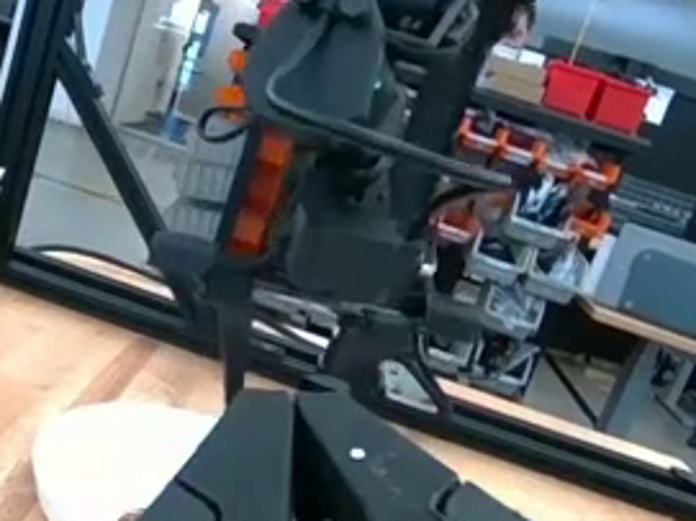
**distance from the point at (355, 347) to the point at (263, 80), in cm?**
approximately 41.0cm

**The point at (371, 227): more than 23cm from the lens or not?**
yes

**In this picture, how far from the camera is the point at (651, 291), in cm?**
approximately 229.0cm

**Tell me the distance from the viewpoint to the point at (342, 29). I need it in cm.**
approximately 38.0cm

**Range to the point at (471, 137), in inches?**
approximately 88.1in

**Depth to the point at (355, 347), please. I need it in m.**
approximately 0.751m

